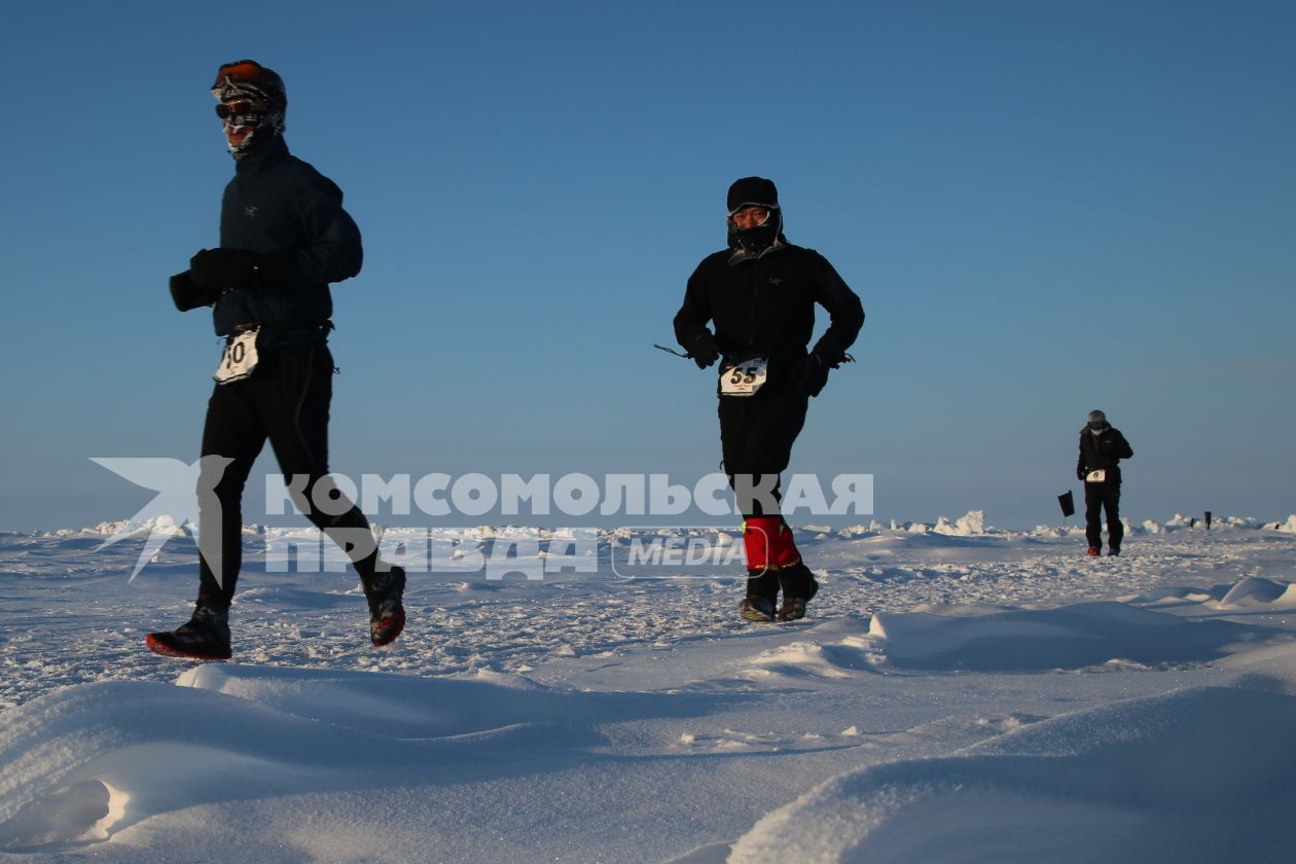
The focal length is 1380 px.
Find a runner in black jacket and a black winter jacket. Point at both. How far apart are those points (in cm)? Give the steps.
Runner in black jacket: pixel (274, 356), depth ~ 419.1 cm
Black winter jacket: pixel (287, 246), depth ~ 423.3 cm
Offset in the image plane ~ 34.7 cm
Depth offset = 423.3 - 419.1 = 4.2 cm
Total distance = sqrt(offset in the image plane**2 + depth offset**2) = sqrt(34.7**2 + 4.2**2) = 35.0 cm
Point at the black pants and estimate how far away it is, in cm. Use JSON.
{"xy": [295, 450], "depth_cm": 424.7}
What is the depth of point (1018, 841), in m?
1.579
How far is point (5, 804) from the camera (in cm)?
207.6
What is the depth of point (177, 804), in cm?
212.5
